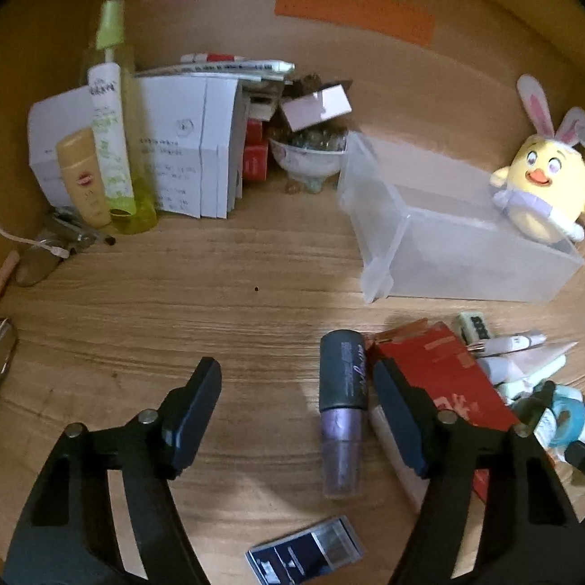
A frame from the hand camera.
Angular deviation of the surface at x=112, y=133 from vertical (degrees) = 0°
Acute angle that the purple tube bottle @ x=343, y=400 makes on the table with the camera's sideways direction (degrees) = 89°
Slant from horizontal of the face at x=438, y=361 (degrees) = 4°
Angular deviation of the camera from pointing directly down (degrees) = 42°
